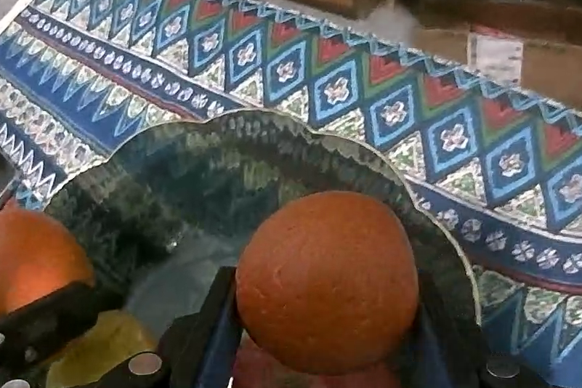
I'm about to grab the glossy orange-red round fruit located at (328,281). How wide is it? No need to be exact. I'd estimate 4 cm.
